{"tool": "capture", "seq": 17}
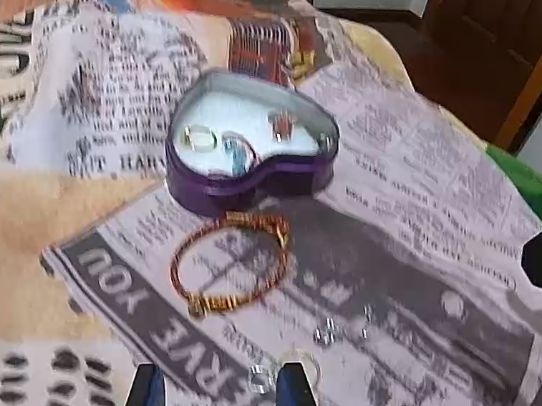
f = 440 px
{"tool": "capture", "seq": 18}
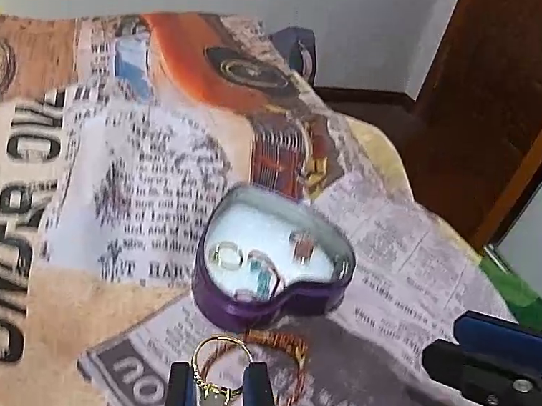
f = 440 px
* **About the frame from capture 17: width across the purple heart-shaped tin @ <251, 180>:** 9.8 cm
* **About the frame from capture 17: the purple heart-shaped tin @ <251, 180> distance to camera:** 22.8 cm
